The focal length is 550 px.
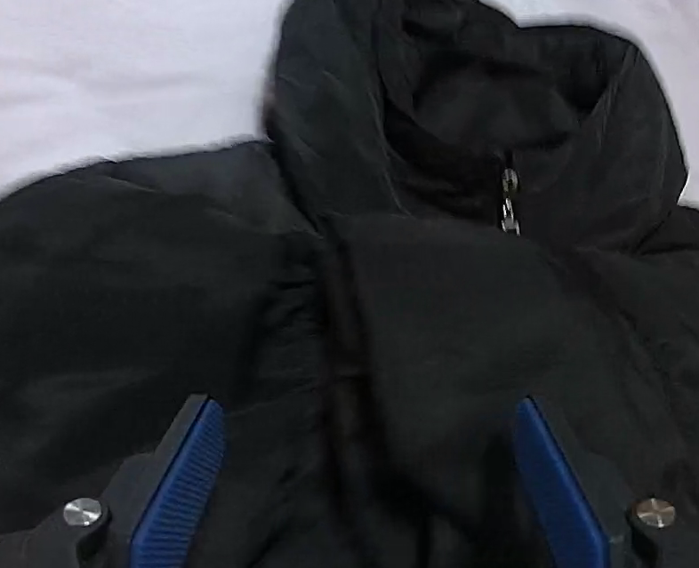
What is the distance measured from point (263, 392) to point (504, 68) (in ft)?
0.78

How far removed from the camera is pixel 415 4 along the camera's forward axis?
36.1 cm

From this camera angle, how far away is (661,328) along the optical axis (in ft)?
0.57

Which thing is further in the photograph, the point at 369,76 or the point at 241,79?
the point at 241,79

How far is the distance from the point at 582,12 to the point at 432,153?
47.3 cm

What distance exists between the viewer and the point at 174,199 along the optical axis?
16.2 cm

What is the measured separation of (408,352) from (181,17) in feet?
1.02

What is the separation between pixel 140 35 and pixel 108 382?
273 millimetres

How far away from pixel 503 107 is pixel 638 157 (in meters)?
0.09

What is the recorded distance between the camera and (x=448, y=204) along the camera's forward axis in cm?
24.9

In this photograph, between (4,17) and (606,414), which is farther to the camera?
(4,17)

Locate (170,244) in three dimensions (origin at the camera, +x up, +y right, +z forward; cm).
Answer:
(1.1, -5.2, 15.3)

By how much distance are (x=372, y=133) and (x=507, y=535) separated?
178 millimetres

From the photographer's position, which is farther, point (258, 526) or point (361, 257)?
point (361, 257)

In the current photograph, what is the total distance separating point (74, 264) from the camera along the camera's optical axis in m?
0.14

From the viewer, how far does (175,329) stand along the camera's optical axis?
0.474 ft

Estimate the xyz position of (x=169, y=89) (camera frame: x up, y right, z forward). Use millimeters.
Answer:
(113, -106, 293)

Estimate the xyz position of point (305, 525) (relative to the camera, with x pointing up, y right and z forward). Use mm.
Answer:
(-64, -12, 134)

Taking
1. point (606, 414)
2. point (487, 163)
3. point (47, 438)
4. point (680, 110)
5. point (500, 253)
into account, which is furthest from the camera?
point (680, 110)

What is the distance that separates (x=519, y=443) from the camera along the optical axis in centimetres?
11.4

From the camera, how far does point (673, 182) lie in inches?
11.28

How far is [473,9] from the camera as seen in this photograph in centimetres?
38.6

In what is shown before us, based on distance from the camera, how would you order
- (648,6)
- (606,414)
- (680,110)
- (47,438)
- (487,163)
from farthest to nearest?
(648,6) → (680,110) → (487,163) → (606,414) → (47,438)
